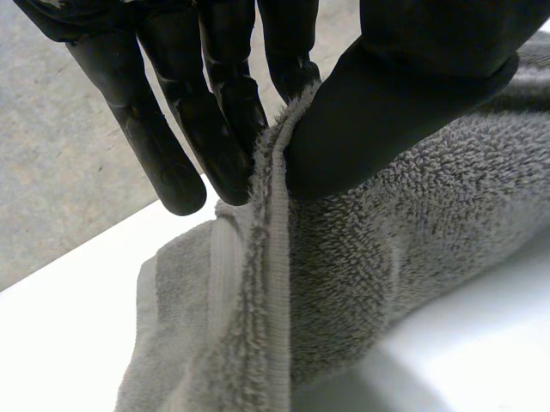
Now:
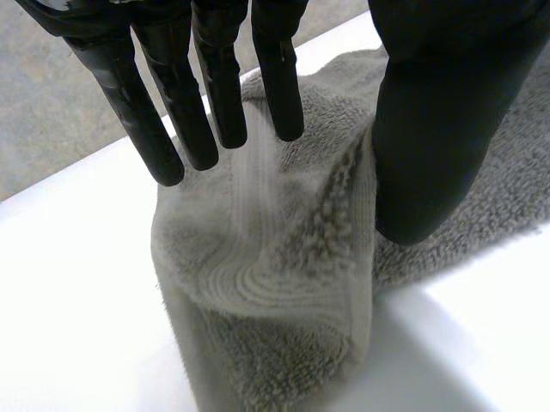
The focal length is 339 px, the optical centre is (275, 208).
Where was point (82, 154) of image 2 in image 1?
[68, 247]
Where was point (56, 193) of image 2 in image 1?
[38, 295]
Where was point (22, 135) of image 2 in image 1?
[7, 234]
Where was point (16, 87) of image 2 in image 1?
[4, 190]
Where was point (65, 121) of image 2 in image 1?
[52, 218]
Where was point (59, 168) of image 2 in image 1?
[44, 264]
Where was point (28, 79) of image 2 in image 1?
[16, 182]
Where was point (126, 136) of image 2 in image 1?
[113, 227]
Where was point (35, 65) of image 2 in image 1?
[24, 168]
